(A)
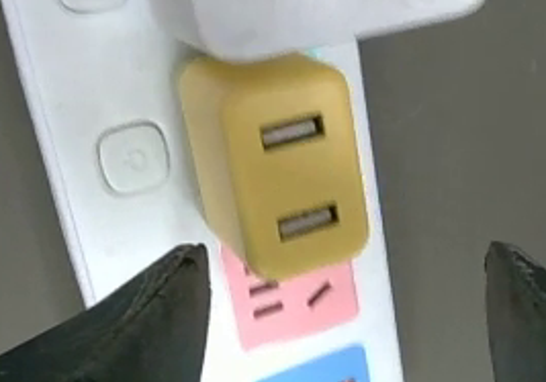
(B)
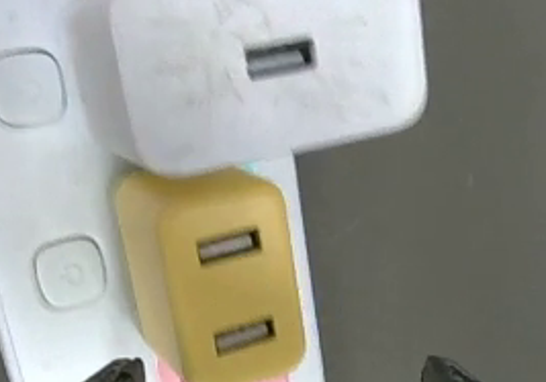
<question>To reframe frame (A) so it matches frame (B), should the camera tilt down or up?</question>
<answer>up</answer>
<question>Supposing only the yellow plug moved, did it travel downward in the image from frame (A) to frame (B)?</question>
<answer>yes</answer>
